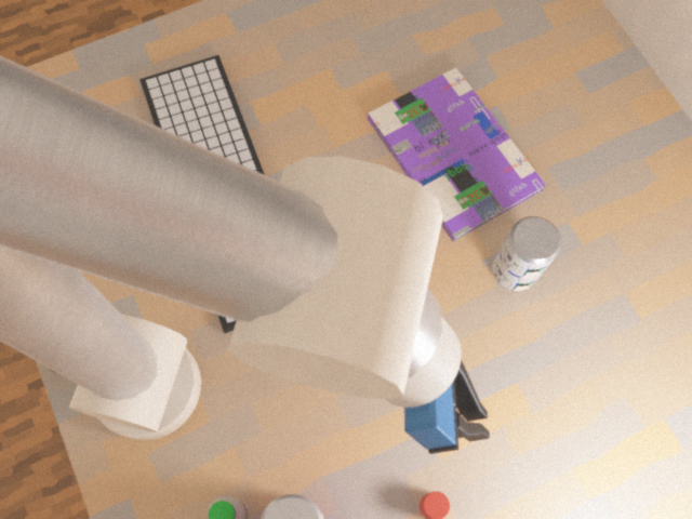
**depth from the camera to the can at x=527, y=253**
92.7 cm

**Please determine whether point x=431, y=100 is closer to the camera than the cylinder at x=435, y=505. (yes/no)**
no

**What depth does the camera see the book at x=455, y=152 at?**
109.4 cm

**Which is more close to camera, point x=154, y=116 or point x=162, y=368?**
point x=162, y=368

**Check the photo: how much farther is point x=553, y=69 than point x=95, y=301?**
53.1 cm

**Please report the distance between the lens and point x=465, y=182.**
107.7 cm

